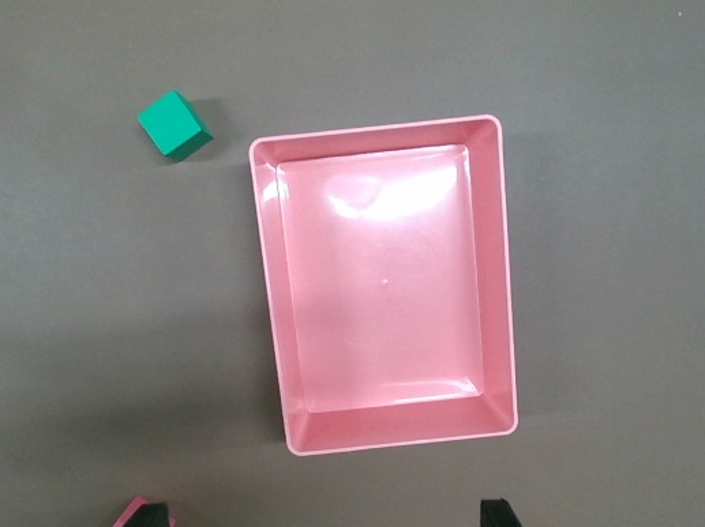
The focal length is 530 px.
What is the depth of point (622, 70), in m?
0.582
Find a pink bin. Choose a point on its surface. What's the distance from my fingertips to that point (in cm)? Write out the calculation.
Where the fingertips would meet: at (325, 508), depth ≈ 16.4 cm
Pink bin: at (382, 218), depth ≈ 60.6 cm
Forward = object depth - fingertip depth = 60.6 - 16.4 = 44.2 cm
Right of the fingertips ≈ 3.6 cm
Down from the fingertips ≈ -17.2 cm
Total distance = sqrt(forward^2 + right^2 + down^2) = sqrt(44.2^2 + 3.6^2 + (-17.2)^2) = 47.6 cm
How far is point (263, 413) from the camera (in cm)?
64.6
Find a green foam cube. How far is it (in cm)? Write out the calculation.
Pixel: (171, 123)
Edges: (156, 103), (193, 151)
Apparent size = sqrt((193 - 156)^2 + (151 - 103)^2) = 61 px
Physical size ≈ 6.0 cm
Depth = focal length * physical size / apparent size = 530 * 6.0 / 61 = 52.1 cm
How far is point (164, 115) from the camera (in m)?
0.537
